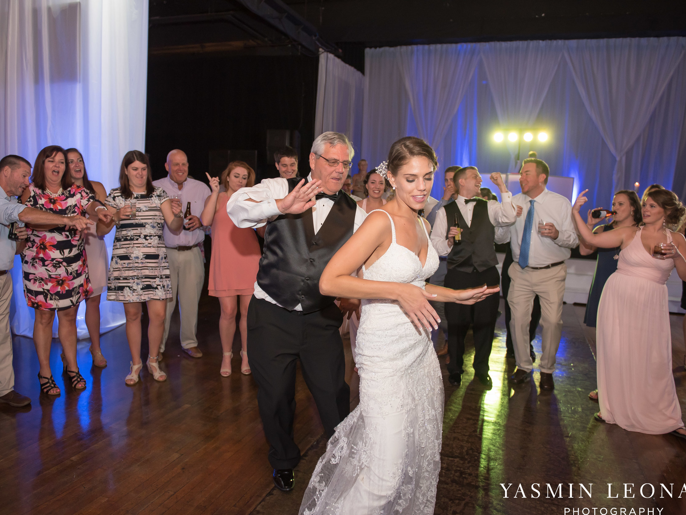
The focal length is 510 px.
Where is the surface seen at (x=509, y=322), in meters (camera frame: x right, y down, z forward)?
(1.43, 0.56, 4.40)

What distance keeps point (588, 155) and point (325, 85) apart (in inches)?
204

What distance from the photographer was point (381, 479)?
1.69 metres

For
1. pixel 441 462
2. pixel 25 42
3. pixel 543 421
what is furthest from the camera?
pixel 25 42

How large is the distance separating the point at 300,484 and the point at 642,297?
90.0 inches

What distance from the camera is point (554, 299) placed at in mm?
3814

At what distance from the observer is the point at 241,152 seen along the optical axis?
862cm

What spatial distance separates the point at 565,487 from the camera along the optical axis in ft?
8.15

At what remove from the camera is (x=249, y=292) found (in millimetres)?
3751

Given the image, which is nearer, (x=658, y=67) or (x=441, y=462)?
(x=441, y=462)

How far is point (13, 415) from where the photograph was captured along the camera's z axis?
3.00 meters

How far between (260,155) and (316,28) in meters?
2.37

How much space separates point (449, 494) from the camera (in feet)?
7.78

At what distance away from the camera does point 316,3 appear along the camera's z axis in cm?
941

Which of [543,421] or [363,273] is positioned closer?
[363,273]

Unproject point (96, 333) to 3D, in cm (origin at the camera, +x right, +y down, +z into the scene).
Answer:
(-189, 58, 390)

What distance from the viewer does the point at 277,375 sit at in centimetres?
229

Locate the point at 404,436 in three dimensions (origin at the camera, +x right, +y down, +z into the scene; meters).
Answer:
(0.21, 0.61, 1.73)

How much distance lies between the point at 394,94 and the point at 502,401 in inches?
323

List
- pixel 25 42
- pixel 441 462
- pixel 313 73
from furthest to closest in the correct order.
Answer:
pixel 313 73 > pixel 25 42 > pixel 441 462

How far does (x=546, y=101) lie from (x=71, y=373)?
950 centimetres

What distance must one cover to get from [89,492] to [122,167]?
6.87ft

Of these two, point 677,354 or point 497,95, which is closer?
point 677,354
